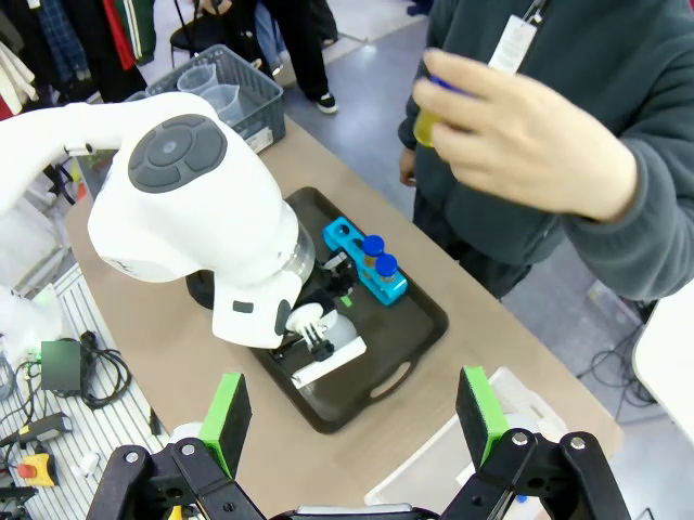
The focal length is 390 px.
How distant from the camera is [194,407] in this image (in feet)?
2.041

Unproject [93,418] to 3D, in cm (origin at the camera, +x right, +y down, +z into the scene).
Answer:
(-59.2, 35.5, 73.8)

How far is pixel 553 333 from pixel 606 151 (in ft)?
5.083

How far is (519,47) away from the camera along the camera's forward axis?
0.422m

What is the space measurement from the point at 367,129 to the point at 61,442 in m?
1.968

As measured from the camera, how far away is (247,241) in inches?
11.03

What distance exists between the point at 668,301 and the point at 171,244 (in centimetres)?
90.8

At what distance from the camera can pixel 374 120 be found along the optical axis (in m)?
2.092

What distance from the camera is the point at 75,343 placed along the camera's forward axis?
0.785 m

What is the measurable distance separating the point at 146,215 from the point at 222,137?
74 millimetres

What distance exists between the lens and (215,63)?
0.873 meters

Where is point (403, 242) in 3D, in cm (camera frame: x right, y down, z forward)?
(10.5, -4.6, 73.2)

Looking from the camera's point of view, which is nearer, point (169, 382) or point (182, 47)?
point (169, 382)

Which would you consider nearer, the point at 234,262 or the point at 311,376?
the point at 234,262

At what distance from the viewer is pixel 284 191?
796 mm

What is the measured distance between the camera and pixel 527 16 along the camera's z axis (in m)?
0.392

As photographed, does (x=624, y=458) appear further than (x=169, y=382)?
Yes

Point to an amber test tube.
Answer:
(428, 121)
